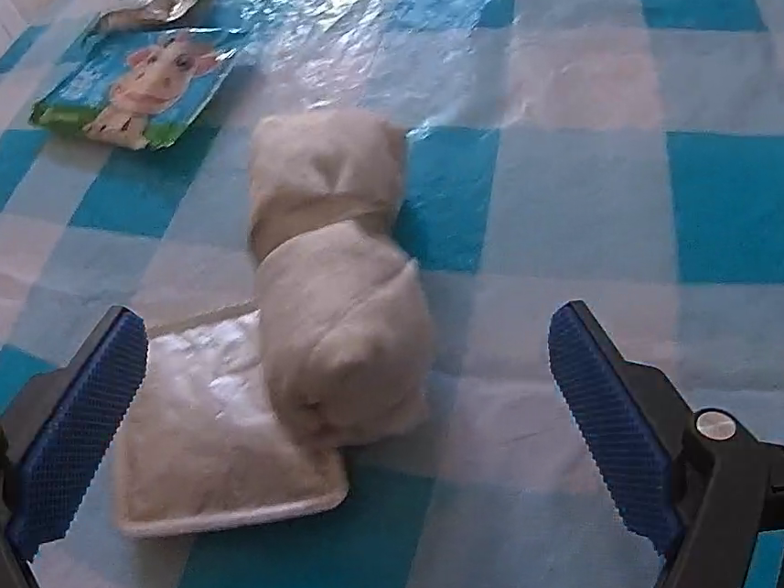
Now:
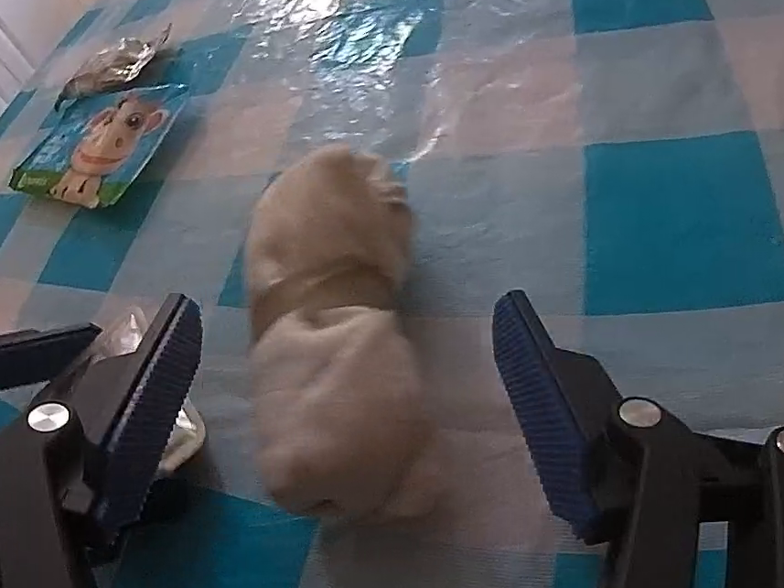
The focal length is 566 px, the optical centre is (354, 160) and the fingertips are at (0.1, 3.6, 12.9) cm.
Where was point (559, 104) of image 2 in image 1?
[639, 90]
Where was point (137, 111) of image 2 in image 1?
[188, 51]
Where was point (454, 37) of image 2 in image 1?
[529, 14]
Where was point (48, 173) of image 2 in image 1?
[80, 109]
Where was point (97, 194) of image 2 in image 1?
[143, 135]
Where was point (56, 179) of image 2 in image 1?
[90, 115]
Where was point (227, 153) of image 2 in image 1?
[294, 103]
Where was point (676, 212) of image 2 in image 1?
[750, 198]
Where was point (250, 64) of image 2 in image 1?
[309, 17]
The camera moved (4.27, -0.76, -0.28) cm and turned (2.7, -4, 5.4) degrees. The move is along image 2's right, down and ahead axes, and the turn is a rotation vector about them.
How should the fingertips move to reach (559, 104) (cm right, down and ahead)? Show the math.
Match in image 1: (639, 90)
Lens distortion: too large to triangulate
Estimated depth ≈ 17.6 cm
Right of the camera ≈ 6.7 cm
Down from the camera ≈ -1.8 cm
From the fingertips = (right, down, depth) − fingertips = (6.7, -1.8, 17.6) − (0.1, 3.6, 12.9) = (6.6, -5.4, 4.7) cm
Between the fingers? no
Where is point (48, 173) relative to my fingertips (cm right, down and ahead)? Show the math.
Match in image 1: (80, 109)
Lens distortion: too large to triangulate
Estimated depth ≈ 26.7 cm
Right of the camera ≈ -16.1 cm
Down from the camera ≈ 0.7 cm
From the fingertips = (right, down, depth) − fingertips = (-16.1, 0.7, 26.7) − (0.1, 3.6, 12.9) = (-16.2, -2.9, 13.8) cm
Between the fingers? no
